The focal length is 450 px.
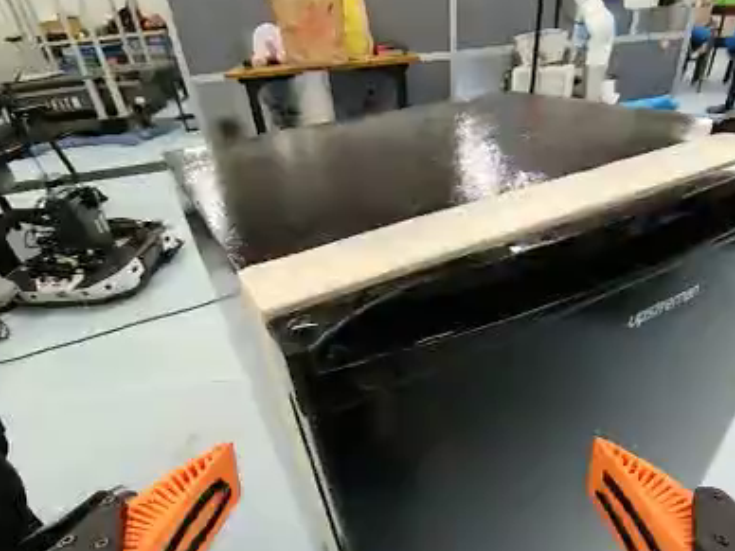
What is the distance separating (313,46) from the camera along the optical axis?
2.539 meters

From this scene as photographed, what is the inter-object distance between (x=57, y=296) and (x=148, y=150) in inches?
124.57

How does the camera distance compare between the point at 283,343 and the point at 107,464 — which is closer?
the point at 283,343

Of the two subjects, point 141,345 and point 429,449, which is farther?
point 141,345

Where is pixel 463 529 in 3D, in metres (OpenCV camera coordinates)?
(0.062, 0.166, 0.267)

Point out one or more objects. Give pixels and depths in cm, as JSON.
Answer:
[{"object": "fridge door", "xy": [548, 470], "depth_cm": 28.9}]

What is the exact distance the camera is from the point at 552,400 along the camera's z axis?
10.08 inches

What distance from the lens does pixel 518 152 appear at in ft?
1.196

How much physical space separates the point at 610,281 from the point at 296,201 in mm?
198

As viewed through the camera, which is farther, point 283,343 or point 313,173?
point 313,173

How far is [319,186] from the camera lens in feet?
1.099

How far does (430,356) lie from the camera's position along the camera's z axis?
0.198 meters

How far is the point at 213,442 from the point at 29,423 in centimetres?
58.6

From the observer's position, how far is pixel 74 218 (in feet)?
6.588

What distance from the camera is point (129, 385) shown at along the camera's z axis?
1443 mm

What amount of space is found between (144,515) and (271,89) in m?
3.414

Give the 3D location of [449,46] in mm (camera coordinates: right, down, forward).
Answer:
(542, -1429, 3121)

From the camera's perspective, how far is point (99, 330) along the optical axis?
1770 mm
